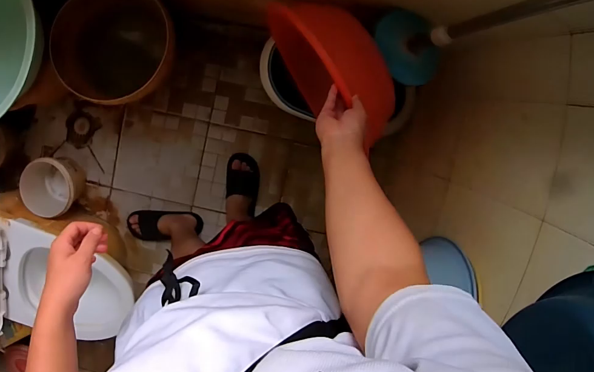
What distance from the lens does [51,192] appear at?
113.6 cm

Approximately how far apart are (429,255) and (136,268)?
3.363 feet

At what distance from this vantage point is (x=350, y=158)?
51.3cm

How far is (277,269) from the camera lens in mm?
501

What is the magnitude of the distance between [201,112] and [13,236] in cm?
72.1

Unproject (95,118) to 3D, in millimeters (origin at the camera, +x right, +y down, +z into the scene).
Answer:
(-695, -239, 1153)

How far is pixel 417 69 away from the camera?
72.1 cm

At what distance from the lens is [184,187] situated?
1244mm

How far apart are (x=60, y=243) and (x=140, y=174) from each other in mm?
847

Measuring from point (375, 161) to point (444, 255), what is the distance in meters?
0.56

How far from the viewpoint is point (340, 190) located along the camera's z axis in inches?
18.75

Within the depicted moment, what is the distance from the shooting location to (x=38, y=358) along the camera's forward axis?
1.067 feet

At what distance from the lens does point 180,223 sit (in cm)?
116.5

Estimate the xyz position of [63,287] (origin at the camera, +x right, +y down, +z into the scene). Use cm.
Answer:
(-27.6, 12.7, 37.6)

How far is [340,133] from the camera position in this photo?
556 millimetres

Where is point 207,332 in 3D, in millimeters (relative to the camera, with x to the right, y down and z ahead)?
(-71, 124, 293)
